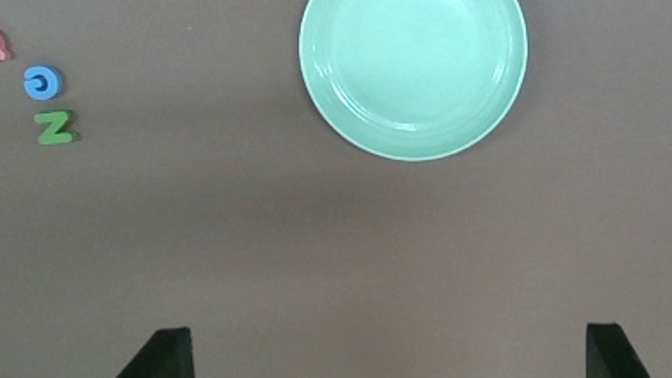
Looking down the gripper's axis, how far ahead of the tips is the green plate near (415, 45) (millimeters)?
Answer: 444 mm
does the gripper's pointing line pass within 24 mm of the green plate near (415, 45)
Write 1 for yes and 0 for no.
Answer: 0
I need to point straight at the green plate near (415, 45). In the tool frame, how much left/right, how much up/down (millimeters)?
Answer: left: 2 mm; up: 54 mm
